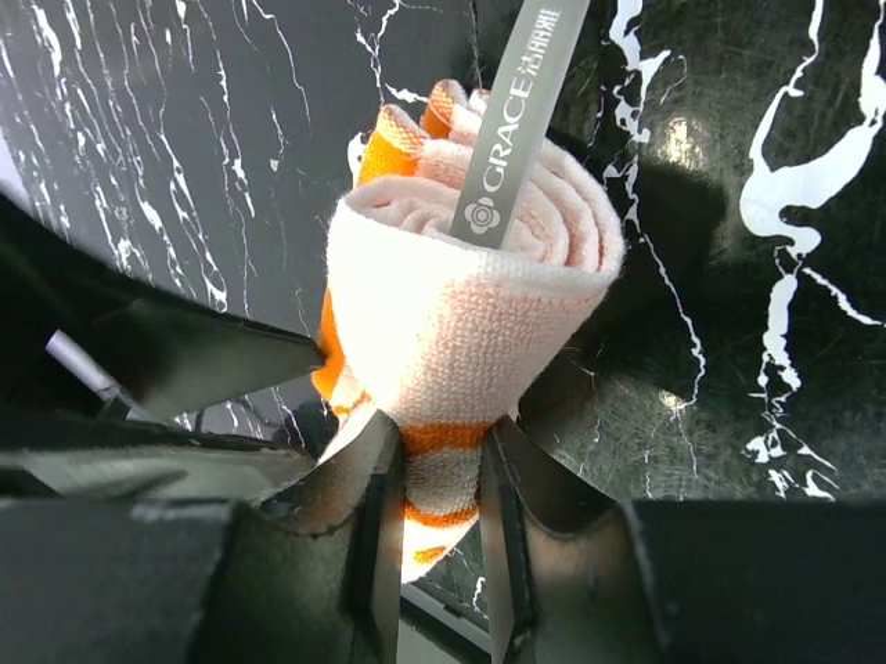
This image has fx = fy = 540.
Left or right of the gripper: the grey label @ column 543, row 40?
Right.
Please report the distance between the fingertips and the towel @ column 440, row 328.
Roughly 51 mm.
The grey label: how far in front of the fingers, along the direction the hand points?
Roughly 45 mm.
